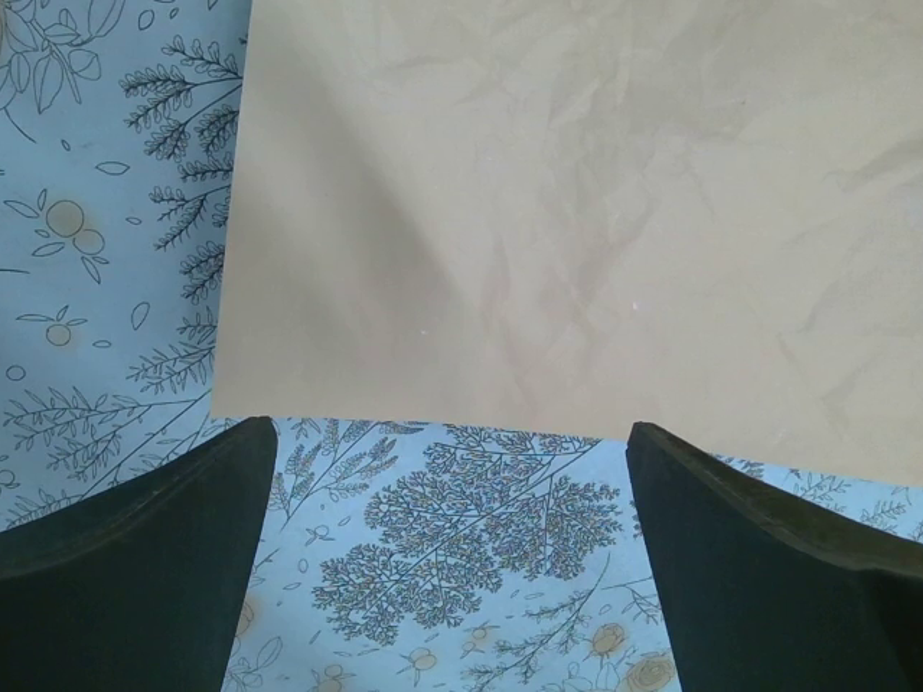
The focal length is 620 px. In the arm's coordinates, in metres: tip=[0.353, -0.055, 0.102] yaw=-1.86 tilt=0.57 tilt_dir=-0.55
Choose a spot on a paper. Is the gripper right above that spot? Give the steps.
Paper: at (606, 215)
Going straight down, the gripper lands at: (418, 325)
Offset right in the image ≈ 0.071 m
Offset up in the image ≈ 0.040 m
Image right, in the arm's axes = (cos(yaw), sin(yaw)) = (cos(-1.86), sin(-1.86)) = (-0.285, -0.958)
Image up, in the arm's axes = (-sin(yaw), cos(yaw)) = (0.958, -0.285)
Move = offset right × image right + offset up × image up = 0.071 × (-0.285, -0.958) + 0.040 × (0.958, -0.285) = (0.018, -0.079) m
Target = tip + move = (0.353, -0.055) + (0.018, -0.079) = (0.371, -0.134) m
Length of the move = √(0.018² + (-0.079)²) = 0.081 m
Lined up (within 0.02 m)? 0.081 ≥ 0.02, so no
